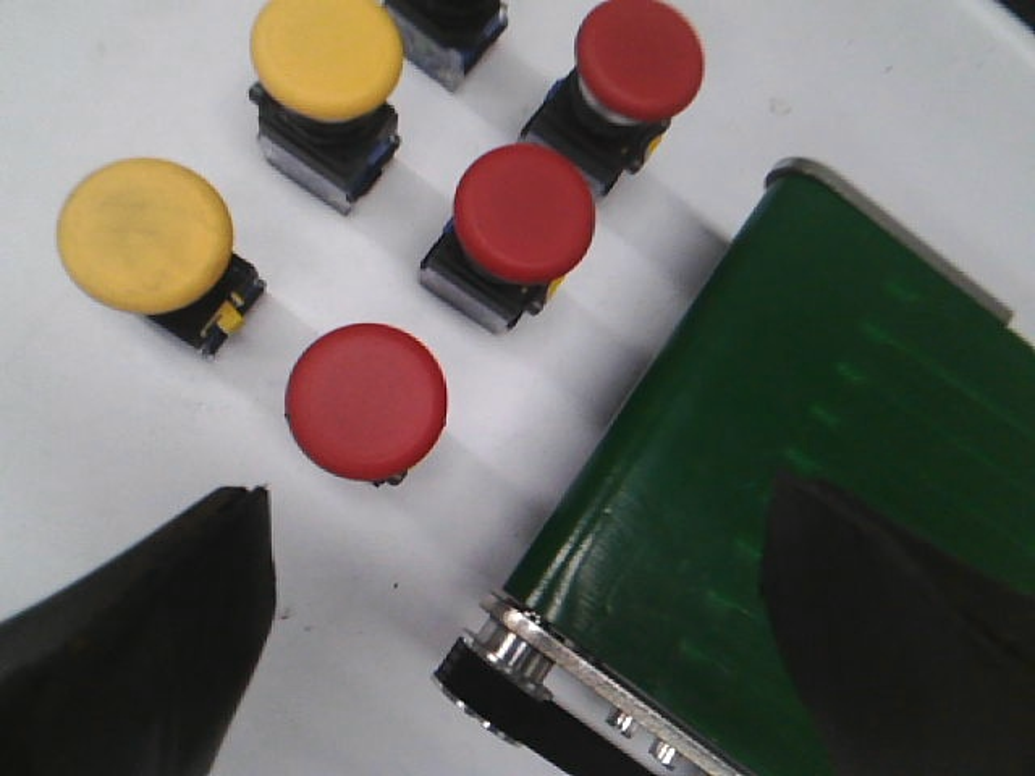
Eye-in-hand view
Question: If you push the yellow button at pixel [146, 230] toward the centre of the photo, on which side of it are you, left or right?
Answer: Left.

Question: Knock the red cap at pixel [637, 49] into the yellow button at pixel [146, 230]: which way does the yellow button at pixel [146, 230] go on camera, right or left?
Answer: Left.

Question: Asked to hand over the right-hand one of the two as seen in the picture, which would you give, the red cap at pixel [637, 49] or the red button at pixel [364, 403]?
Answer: The red cap.

